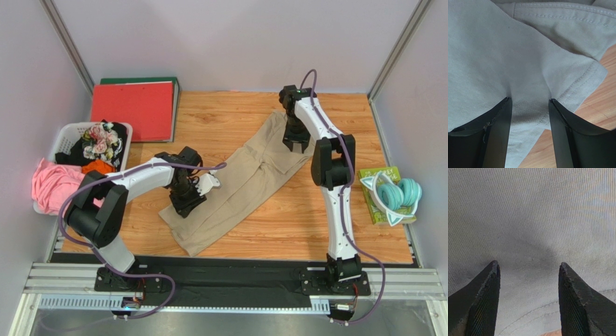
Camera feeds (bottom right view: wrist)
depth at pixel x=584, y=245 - 15.5 cm
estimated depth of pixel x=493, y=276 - 12.4 cm
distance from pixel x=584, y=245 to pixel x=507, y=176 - 5.6 cm
